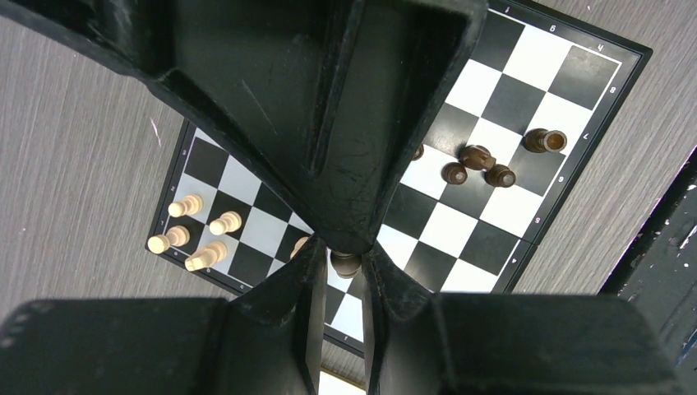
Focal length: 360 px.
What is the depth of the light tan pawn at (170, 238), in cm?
26.6
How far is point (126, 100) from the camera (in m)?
0.299
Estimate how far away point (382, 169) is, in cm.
9.6
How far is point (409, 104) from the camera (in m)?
0.083
